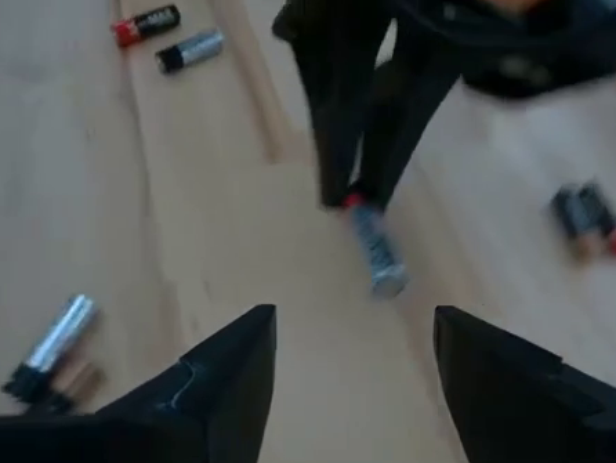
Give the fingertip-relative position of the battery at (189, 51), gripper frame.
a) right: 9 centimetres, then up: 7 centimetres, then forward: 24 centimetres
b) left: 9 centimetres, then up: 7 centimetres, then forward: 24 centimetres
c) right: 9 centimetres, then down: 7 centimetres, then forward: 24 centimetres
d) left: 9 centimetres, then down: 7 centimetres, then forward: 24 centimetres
b
